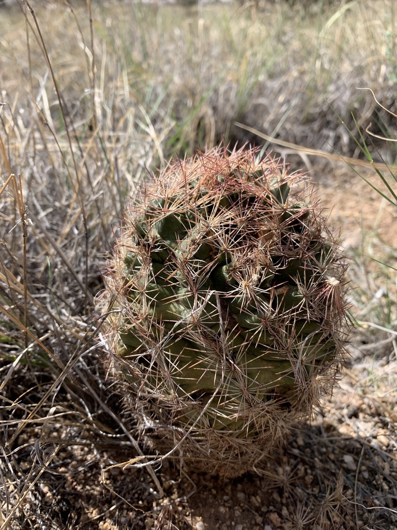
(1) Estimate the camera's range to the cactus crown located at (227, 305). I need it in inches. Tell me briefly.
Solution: Close to 11.4 inches.
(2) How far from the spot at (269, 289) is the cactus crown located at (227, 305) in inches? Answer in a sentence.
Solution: It's about 0.8 inches.
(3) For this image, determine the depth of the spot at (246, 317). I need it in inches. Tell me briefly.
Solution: Roughly 11.2 inches.
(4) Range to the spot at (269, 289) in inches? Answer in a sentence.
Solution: I'd estimate 11.1 inches.
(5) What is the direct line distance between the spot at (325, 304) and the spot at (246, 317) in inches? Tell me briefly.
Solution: Estimated: 1.4 inches.
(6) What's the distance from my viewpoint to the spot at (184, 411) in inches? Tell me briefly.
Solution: Roughly 11.8 inches from the viewpoint.
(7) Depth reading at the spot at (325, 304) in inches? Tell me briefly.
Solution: 11.5 inches or so.
